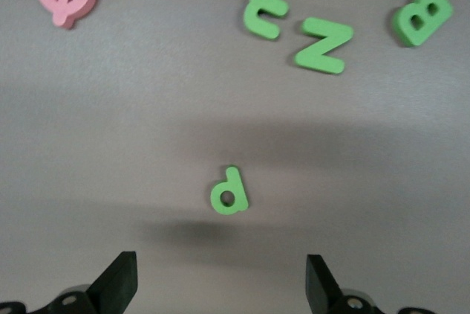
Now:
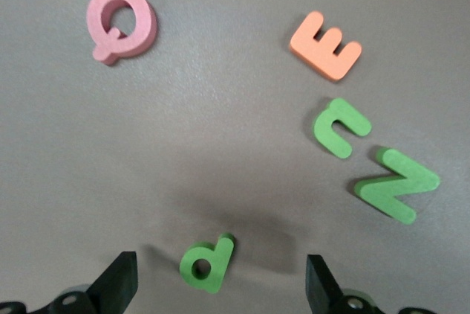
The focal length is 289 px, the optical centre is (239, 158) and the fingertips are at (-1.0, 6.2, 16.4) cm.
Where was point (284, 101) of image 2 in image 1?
[216, 11]
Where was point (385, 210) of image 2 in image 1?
[320, 68]
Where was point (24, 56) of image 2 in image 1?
out of view
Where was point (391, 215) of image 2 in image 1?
[325, 70]
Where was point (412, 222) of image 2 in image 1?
[343, 69]
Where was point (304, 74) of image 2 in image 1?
out of view
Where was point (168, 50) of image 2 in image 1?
[111, 0]
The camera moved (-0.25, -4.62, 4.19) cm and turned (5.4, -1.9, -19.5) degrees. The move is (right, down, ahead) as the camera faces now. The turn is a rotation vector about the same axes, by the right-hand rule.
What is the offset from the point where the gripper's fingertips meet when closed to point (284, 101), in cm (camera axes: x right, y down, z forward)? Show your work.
Match in image 1: (216, 11)
Lens distortion: small
Corrected for the turn = (216, 11) rotated by (-5.4, 1.9, 19.5) degrees = (270, 46)
Shift in y = 46 - 101 = -55 px
Pixels from centre = 46 - 158 = -112 px
Depth = (focal length × move down - pixels from centre × move ahead) / shift = (289 × (-4.62) - (-112) × 4.19) / (-55) = (-1335.18 - (-469.28)) / (-55) = -865.9 / (-55) = 15.7 cm
Right of the camera = (x - centre x) × depth / focal length = (284 - 239) × 15.7 / 289 = 2.4 cm
Down from the camera = (y - centre y) × depth / focal length = (101 - 158) × 15.7 / 289 = -3.1 cm
Offset = (right, down, depth) - fingertips = (2.4, -3.1, 15.7) - (-1.0, 6.2, 16.4) = (3.4, -9.3, -0.7) cm
Would the fingertips close on that exact spot? no
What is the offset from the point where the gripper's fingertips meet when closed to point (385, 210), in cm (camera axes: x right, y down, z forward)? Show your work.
Match in image 1: (320, 68)
Lens distortion: small
Corrected for the turn = (320, 68) rotated by (-5.4, 1.9, 19.5) degrees = (349, 129)
Shift in y = 129 - 210 = -81 px
Pixels from centre = 129 - 158 = -29 px
Depth = (focal length × move down - pixels from centre × move ahead) / shift = (289 × (-4.62) - (-29) × 4.19) / (-81) = (-1335.18 - (-121.51)) / (-81) = -1213.67 / (-81) = 15.0 cm
Right of the camera = (x - centre x) × depth / focal length = (385 - 239) × 15.0 / 289 = 7.6 cm
Down from the camera = (y - centre y) × depth / focal length = (210 - 158) × 15.0 / 289 = 2.7 cm
Offset = (right, down, depth) - fingertips = (7.6, 2.7, 15.0) - (-1.0, 6.2, 16.4) = (8.6, -3.5, -1.4) cm
Would the fingertips close on that exact spot? no
